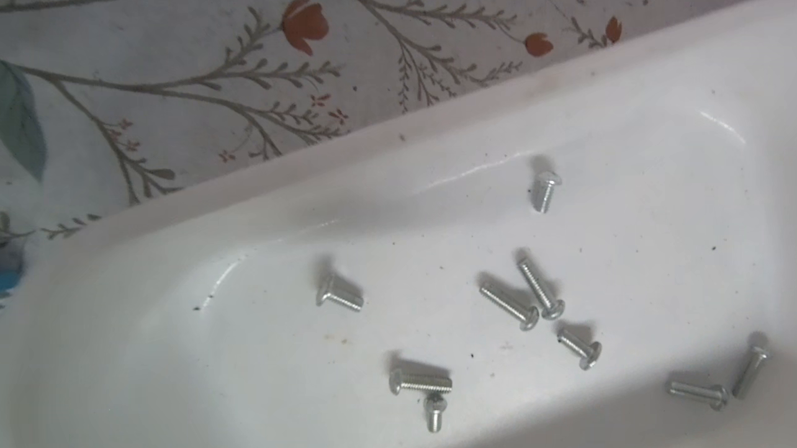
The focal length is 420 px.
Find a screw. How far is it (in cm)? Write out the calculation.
Position in the image: (554, 304)
Edge pixels: (517, 264), (559, 316)
Span in pixels = sqrt((559 - 517)^2 + (316 - 264)^2) = 67 px
Real span: about 2.5 cm
Distance = focal length * real span / span in pixels = 420 * 2.5 / 67 = 15.7 cm
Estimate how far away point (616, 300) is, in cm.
16.0
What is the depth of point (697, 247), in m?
0.159
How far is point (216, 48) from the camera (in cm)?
13.7
